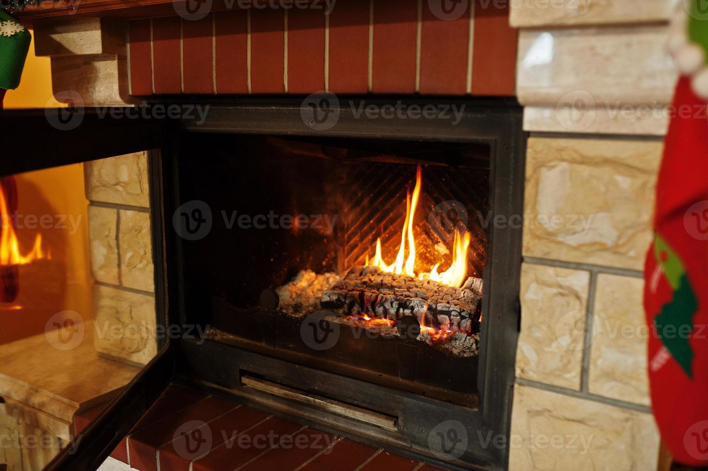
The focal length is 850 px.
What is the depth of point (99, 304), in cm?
150.5
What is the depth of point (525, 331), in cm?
114.4
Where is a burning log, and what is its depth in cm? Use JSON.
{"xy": [406, 299], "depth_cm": 141.9}
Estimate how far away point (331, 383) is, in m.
1.316
